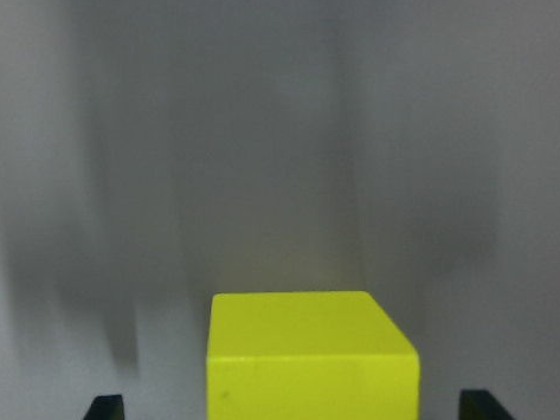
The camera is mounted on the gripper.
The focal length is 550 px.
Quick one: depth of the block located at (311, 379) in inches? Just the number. 5
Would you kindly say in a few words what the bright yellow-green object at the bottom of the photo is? A plain block
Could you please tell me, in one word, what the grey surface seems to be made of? Metal
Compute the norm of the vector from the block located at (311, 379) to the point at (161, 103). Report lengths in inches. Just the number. 4
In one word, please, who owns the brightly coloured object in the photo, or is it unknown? Unknown
